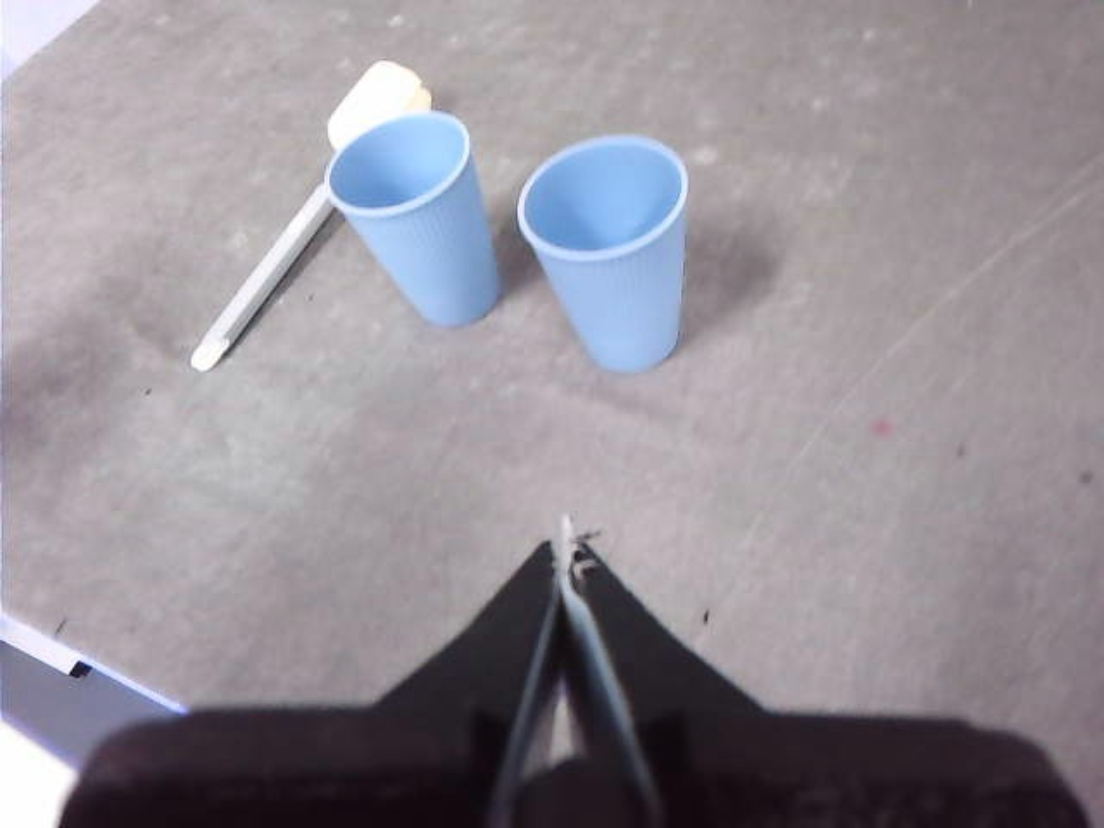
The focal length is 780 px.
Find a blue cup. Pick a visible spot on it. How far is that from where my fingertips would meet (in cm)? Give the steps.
Where the fingertips would meet: at (565, 561), depth ≈ 13.4 cm
Blue cup: at (404, 185), depth ≈ 46.4 cm
Forward = object depth − fingertip depth = 46.4 − 13.4 = 33.0 cm
Right of the fingertips ≈ -9.6 cm
Down from the fingertips ≈ -16.0 cm
Total distance = √(forward² + right² + down²) = √(33.0² + (-9.6)² + (-16.0)²) = 37.9 cm
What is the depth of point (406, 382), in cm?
47.6
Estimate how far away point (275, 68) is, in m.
0.718
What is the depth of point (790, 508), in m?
0.378
